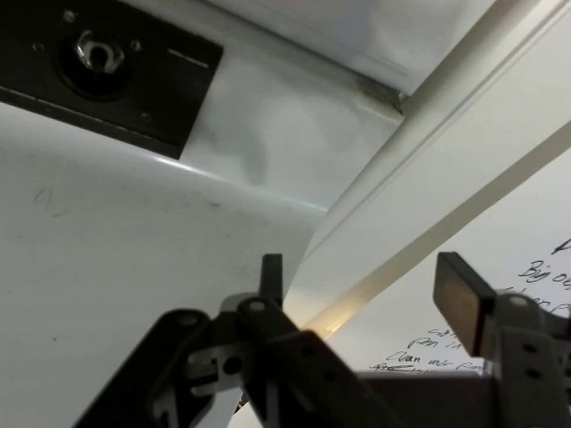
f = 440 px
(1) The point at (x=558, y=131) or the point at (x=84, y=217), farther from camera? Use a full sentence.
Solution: In terms of distance to the camera, between the point at (x=558, y=131) and the point at (x=84, y=217) the larger belongs to the point at (x=558, y=131).
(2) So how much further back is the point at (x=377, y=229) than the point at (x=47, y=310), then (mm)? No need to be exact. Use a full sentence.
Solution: From the viewpoint, the point at (x=377, y=229) is farther than the point at (x=47, y=310) by approximately 99 mm.
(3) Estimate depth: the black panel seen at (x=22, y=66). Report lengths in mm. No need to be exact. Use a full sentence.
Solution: The z-distance from the camera to the black panel seen at (x=22, y=66) is 147 mm.
